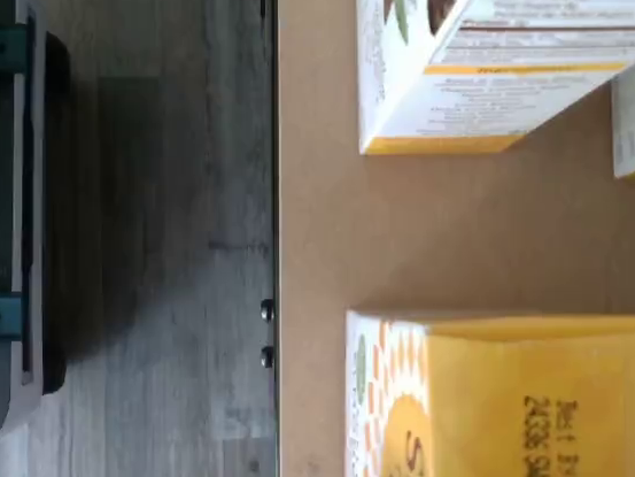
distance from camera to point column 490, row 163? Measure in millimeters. 256 mm.
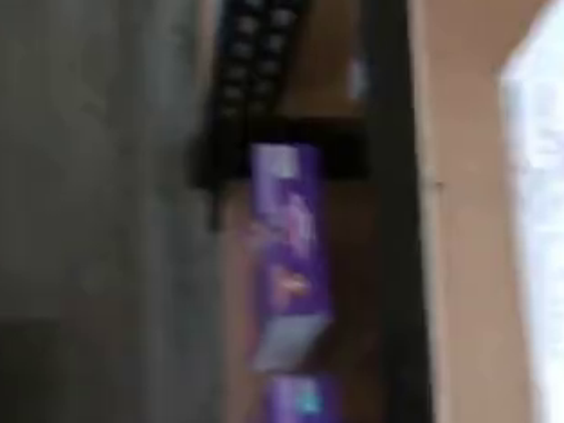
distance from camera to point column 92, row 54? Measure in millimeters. 1153 mm.
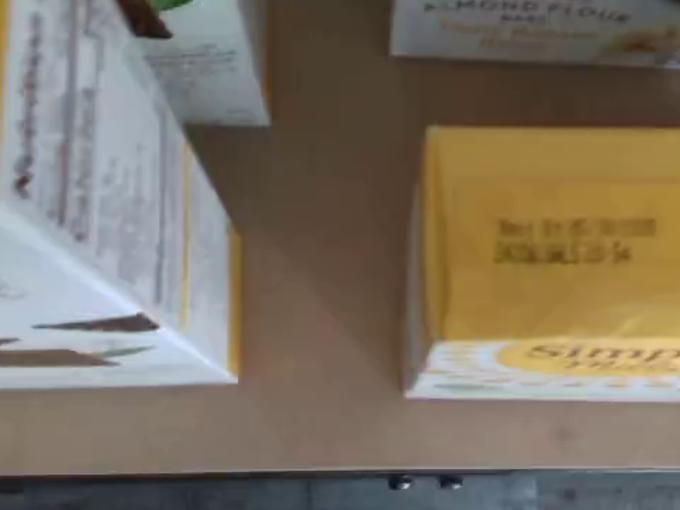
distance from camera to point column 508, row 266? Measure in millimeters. 161 mm.
